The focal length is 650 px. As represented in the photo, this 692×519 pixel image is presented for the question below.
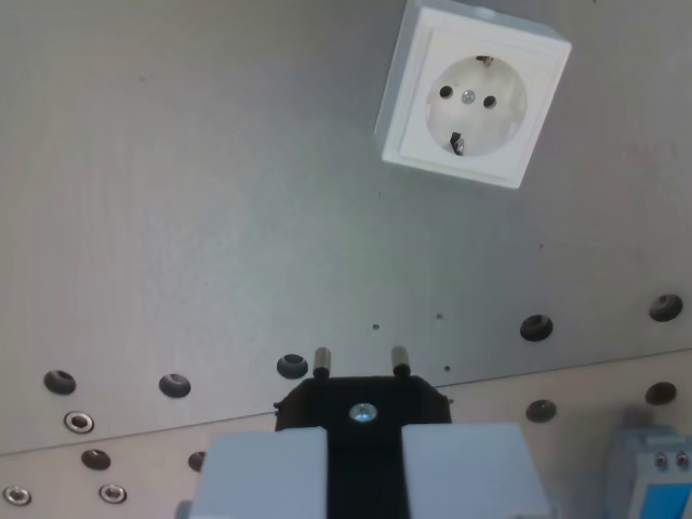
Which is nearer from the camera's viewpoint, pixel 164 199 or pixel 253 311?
pixel 164 199

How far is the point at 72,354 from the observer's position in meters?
0.377

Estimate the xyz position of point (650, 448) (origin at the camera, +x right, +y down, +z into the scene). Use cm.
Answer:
(17.0, 9.8, 37.3)

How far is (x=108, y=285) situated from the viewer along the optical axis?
14.00 inches

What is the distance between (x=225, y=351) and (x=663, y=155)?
25.2cm

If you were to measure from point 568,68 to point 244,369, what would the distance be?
233 mm

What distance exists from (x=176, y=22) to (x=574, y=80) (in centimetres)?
18.2

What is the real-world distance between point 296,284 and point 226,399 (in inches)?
3.56

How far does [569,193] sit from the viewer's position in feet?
1.086

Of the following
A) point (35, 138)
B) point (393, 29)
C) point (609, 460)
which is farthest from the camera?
point (609, 460)

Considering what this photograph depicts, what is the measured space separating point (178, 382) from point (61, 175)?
13.4cm

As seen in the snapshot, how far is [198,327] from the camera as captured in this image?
36.8 centimetres

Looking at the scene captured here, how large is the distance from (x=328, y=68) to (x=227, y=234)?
0.099 m

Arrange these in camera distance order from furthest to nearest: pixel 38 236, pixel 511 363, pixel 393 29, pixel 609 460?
pixel 609 460 > pixel 511 363 > pixel 38 236 > pixel 393 29

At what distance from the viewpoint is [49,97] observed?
1.011ft

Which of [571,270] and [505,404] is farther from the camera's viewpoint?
[505,404]

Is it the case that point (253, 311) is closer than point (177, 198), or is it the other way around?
point (177, 198)

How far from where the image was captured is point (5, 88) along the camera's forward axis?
0.306 meters

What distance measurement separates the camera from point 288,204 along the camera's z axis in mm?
333

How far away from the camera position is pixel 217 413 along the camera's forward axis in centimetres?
39.7

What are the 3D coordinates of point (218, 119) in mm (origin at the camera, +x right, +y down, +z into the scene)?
(-61, -73, 313)

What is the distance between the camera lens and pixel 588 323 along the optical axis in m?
0.367

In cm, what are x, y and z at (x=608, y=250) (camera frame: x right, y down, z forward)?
(13.6, -1.2, 34.6)
